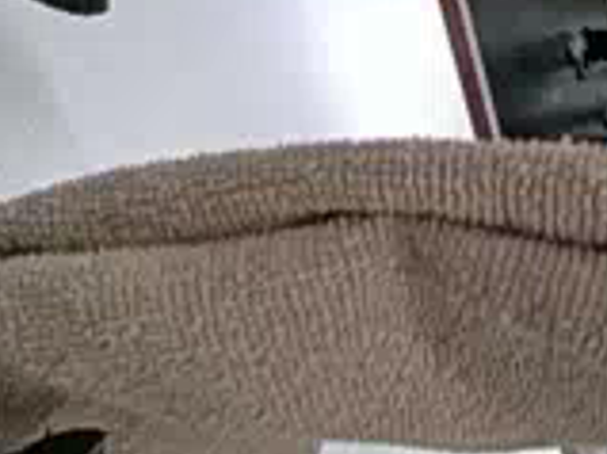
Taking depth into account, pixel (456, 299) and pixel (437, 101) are 37.9 cm apart.
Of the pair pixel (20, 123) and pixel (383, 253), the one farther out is pixel (20, 123).
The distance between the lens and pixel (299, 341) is 12.9 cm.
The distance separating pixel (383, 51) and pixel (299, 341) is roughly 32.1 cm.
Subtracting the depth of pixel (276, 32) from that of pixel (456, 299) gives -21.5 cm.
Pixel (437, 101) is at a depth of 48.8 cm.
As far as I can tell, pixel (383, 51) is 42.9 cm from the camera.
